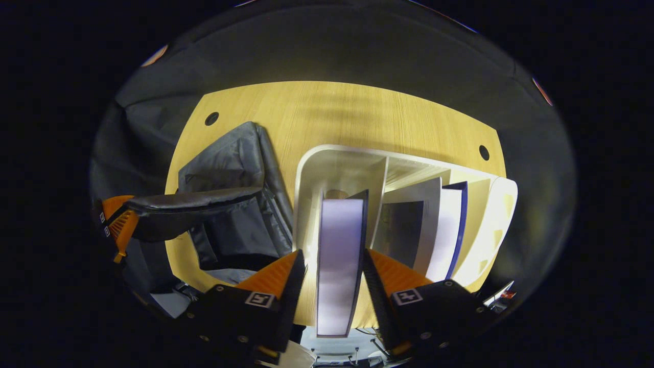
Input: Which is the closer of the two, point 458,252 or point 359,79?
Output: When point 458,252 and point 359,79 are compared by distance to the camera, the closer is point 458,252.
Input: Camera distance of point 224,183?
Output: The range from the camera to point 224,183 is 313 millimetres.
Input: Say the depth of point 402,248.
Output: Seen from the camera, point 402,248 lies at a depth of 147 millimetres.
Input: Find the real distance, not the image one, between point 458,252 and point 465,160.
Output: Point 458,252 and point 465,160 sit about 423 millimetres from each other.
